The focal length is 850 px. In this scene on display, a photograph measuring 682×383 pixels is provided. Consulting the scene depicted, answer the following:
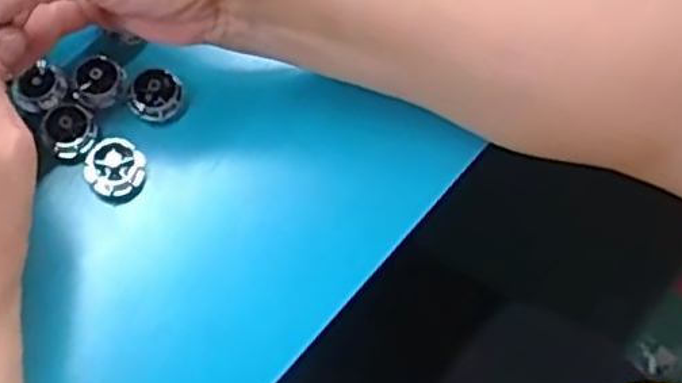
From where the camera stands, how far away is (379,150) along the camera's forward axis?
1.367 ft

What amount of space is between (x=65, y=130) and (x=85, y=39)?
5.0 cm

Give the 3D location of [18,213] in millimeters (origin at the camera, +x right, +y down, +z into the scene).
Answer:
(-110, 8, 279)

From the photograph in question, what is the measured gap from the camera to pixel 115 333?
14.72 inches

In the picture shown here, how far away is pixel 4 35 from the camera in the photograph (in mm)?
296

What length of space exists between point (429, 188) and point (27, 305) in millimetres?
191

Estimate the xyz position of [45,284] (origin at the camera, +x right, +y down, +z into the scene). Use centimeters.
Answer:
(-13.1, 4.3, 36.7)

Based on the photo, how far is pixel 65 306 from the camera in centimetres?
36.8

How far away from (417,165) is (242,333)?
0.370 ft

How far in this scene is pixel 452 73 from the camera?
1.167 ft

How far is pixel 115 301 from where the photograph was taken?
38.0 centimetres

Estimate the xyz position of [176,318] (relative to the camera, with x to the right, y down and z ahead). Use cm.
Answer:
(-7.5, 5.8, 38.7)

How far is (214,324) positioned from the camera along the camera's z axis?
15.42 inches

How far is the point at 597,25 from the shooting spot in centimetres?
35.2

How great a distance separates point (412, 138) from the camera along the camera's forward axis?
16.34 inches
